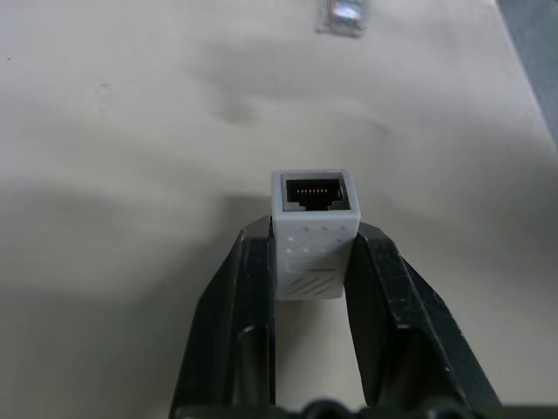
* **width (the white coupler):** 0.8in.
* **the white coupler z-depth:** 3.2in.
